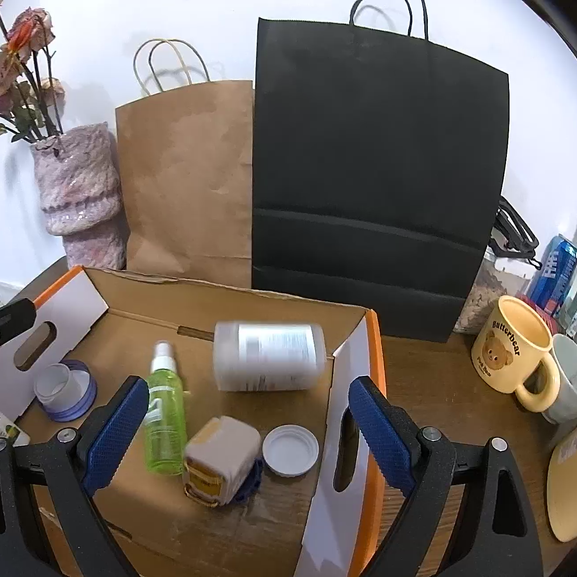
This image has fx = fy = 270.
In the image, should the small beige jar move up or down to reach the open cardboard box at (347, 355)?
up
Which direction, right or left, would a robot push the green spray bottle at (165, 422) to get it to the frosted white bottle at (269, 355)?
right
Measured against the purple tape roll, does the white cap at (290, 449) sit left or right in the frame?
right
